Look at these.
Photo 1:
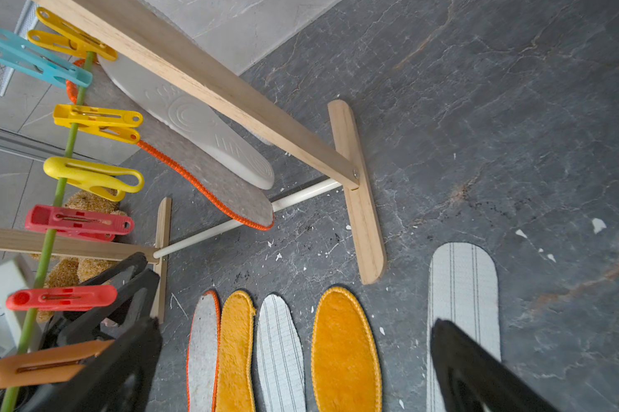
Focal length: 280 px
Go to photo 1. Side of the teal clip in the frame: left.
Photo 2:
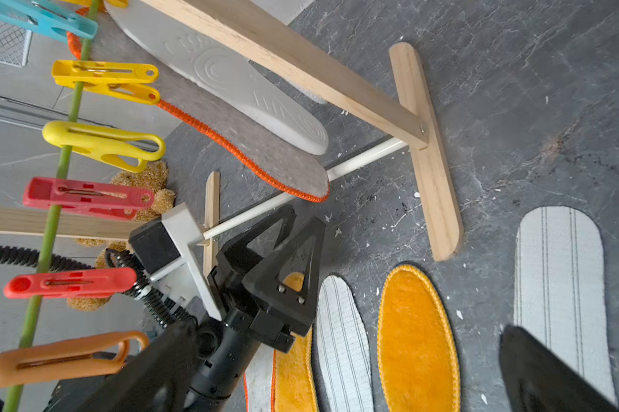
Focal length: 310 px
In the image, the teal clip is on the left.
